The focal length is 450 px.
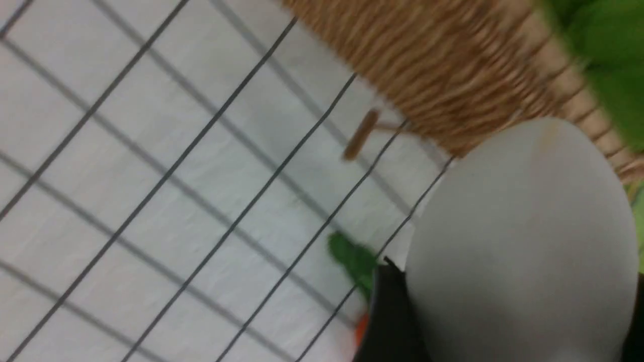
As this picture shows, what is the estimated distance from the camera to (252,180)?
0.853 ft

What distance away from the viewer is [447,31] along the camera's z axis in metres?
0.201

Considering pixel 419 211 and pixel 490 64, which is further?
pixel 419 211

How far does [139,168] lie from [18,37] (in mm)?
77

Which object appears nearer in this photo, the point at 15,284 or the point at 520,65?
the point at 520,65

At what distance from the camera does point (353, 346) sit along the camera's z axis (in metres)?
0.084

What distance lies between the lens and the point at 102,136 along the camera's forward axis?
22.5 cm

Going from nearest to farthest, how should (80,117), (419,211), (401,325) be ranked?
(401,325)
(80,117)
(419,211)

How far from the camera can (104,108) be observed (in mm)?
222

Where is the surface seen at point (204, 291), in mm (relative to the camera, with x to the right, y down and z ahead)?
(-69, 61, 264)

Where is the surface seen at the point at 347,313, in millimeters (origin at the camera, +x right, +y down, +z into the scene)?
(16, 85, 304)

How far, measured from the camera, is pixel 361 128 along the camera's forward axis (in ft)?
0.914

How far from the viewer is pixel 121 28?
0.216m

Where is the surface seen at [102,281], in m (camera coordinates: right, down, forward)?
(-0.117, 0.050, 0.241)

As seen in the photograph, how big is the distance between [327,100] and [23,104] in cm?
15.1

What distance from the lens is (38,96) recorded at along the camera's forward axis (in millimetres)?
211

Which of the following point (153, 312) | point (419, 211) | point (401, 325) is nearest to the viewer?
point (401, 325)

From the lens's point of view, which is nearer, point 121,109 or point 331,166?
point 121,109

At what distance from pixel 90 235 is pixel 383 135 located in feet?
0.574

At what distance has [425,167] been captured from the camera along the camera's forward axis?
304mm

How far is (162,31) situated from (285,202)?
4.43 inches

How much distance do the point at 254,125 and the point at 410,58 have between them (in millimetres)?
91

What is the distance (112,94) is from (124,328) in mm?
126
